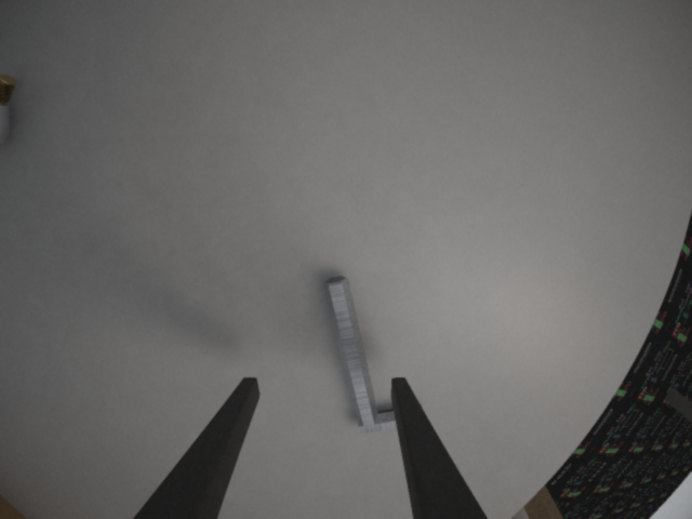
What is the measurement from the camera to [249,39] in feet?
0.331

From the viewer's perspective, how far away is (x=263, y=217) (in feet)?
0.385

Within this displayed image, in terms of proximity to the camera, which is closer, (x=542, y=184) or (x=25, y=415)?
(x=542, y=184)

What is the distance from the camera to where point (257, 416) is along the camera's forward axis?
0.140 m

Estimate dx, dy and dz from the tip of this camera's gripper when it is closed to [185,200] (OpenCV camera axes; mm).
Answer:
(-56, -72, 3)

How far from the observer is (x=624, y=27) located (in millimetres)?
90

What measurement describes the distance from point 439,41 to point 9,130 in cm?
23.7

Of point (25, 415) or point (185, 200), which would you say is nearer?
point (185, 200)

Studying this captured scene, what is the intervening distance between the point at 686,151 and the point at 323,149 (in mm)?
211

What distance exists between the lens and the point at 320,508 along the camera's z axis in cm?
15.8

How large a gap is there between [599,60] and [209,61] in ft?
0.579

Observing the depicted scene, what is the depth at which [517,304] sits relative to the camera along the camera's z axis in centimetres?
12.5

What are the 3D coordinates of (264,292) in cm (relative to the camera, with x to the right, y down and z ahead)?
(-3.3, 1.3, 12.4)

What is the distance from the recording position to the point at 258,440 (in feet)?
0.472

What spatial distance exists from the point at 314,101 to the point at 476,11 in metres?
0.080

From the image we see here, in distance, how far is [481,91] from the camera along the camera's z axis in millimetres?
105

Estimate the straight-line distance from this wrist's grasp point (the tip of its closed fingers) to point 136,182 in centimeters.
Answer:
11.5

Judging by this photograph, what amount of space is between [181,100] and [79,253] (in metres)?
0.093

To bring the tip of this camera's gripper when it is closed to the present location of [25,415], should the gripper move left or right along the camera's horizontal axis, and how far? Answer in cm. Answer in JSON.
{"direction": "left", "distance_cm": 28.2}

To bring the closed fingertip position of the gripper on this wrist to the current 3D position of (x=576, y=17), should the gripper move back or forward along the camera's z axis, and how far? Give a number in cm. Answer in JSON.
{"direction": "back", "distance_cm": 2.1}

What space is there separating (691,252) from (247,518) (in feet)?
6.144

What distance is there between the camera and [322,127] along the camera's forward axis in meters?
0.110

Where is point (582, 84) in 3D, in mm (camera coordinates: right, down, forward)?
(106, -79, 101)

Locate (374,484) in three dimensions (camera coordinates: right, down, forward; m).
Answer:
(0.016, 0.129, 0.151)
